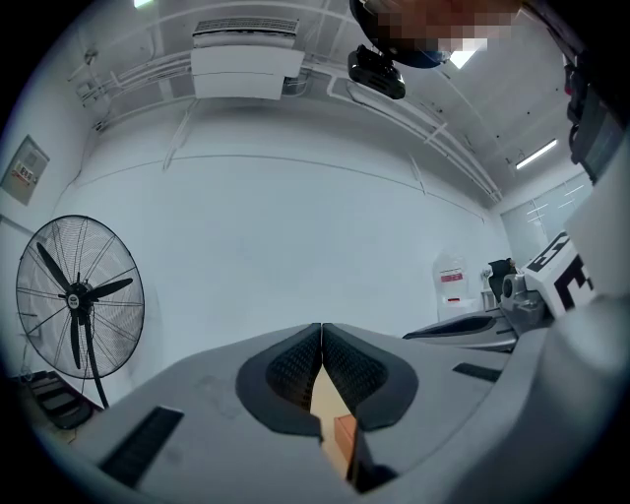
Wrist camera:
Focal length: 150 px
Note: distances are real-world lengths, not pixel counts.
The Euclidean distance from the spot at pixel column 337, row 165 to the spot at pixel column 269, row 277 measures 104.1 centimetres.
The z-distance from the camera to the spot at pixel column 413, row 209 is 132.3 centimetres.
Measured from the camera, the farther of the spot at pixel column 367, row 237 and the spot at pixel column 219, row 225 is the spot at pixel column 367, row 237.
